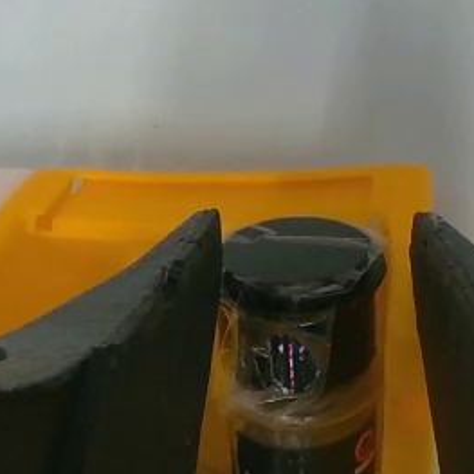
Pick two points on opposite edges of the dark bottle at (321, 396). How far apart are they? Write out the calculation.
True size ≈ 3.2 cm
Opposite edges: (227, 396), (379, 396)
Size in the image = 379 - 227 = 152 px
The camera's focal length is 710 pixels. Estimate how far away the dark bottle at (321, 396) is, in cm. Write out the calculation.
Depth = focal length * true size / size in the image = 710 * 3.2 / 152 = 14.9 cm
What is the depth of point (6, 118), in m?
0.253
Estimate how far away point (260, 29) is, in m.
0.241
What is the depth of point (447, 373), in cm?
10.9
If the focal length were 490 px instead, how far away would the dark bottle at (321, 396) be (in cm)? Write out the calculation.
Depth = focal length * true size / size in the image = 490 * 3.2 / 152 = 10.3 cm
